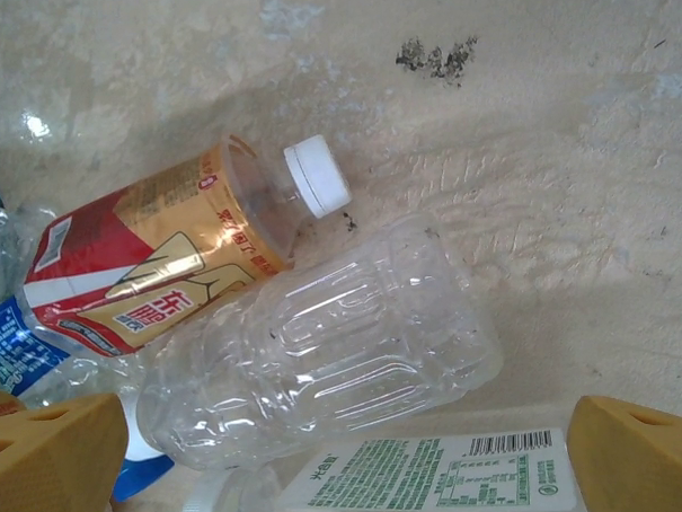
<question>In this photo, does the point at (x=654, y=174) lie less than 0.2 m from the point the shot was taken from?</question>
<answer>Yep.</answer>
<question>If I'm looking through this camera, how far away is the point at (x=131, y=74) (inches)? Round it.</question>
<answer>About 9 in.</answer>
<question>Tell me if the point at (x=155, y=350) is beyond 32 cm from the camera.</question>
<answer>Nope.</answer>
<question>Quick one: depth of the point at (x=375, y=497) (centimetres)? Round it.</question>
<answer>About 14 cm.</answer>
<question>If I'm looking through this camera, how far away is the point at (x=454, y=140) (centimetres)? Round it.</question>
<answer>About 17 cm.</answer>
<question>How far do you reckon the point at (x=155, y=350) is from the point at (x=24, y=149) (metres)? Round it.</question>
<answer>About 0.16 m.</answer>
